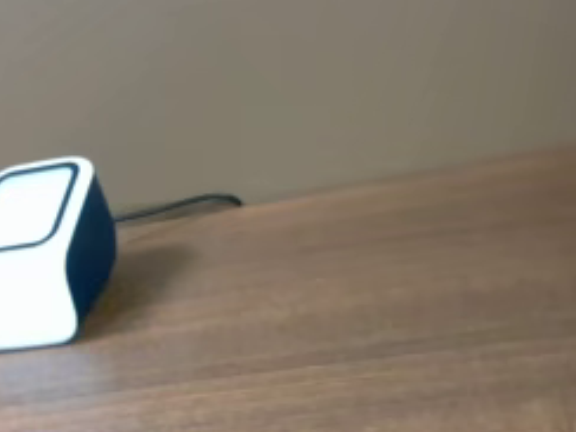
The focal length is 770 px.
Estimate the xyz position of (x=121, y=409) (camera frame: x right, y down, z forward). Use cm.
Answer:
(-9.2, 10.8, 42.4)

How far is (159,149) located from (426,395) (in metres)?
0.333

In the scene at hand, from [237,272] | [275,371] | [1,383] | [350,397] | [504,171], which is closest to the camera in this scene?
[350,397]

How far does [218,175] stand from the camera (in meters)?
0.629

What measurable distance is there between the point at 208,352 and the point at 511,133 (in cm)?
29.7

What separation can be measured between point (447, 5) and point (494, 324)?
0.253 meters

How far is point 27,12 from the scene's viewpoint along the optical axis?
1.910 ft

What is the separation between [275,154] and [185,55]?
10.3 cm

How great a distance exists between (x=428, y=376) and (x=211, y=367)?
12.8 cm

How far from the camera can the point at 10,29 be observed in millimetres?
589

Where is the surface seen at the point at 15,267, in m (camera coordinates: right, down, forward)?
(-0.173, 0.033, 0.491)

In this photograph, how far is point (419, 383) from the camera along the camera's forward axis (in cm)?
38.4

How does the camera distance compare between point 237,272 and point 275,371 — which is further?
point 237,272

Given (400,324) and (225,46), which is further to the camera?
(225,46)

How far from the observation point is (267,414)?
15.41 inches

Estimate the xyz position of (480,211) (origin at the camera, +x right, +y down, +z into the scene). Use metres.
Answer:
(0.135, -0.003, 0.533)

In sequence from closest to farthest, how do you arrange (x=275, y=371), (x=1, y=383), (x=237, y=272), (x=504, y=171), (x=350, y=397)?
1. (x=350, y=397)
2. (x=275, y=371)
3. (x=1, y=383)
4. (x=237, y=272)
5. (x=504, y=171)

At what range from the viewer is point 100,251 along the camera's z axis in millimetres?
553

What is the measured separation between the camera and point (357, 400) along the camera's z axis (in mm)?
384

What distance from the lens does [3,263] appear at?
19.49 inches

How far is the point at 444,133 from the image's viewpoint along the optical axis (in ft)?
1.957

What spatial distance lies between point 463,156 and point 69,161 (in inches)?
11.81

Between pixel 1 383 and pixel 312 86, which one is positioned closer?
pixel 1 383
